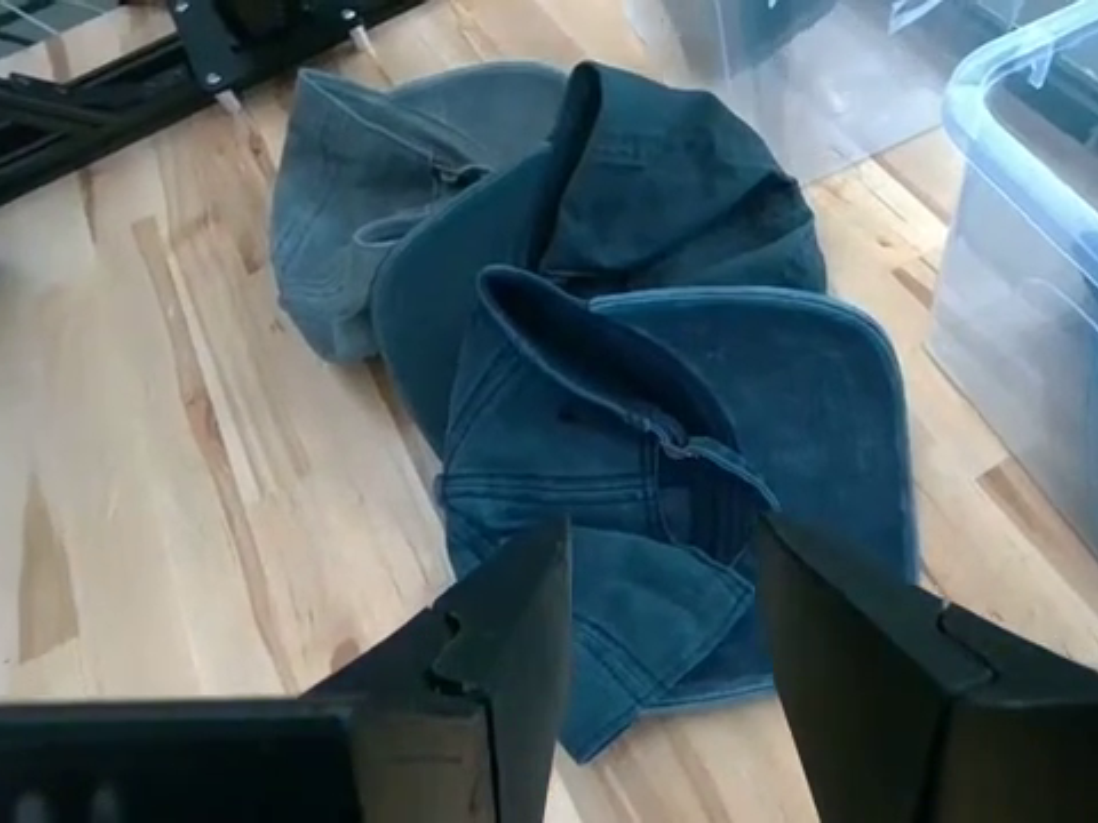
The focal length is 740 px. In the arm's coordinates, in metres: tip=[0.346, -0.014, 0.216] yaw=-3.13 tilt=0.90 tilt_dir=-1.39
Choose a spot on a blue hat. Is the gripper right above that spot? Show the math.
Blue hat: pixel (669, 410)
Going straight down, the gripper lands at: (748, 731)
Error right in the image ≈ -0.021 m
Error up in the image ≈ 0.125 m
Image right, in the arm's axes = (cos(yaw), sin(yaw)) = (cos(-3.13), sin(-3.13)) = (-1.000, -0.012)
Image up, in the arm's axes = (-sin(yaw), cos(yaw)) = (0.012, -1.000)
Move = error right * image right + error up * image up = -0.021 * (-1.000, -0.012) + 0.125 * (0.012, -1.000) = (0.023, -0.125) m
Goal = tip + move = (0.346, -0.014) + (0.023, -0.125) = (0.369, -0.139) m
Length of the move = sqrt(0.023^2 + (-0.125)^2) = 0.127 m
Lined up (within 0.02 m)? 0.127 >= 0.02, so no
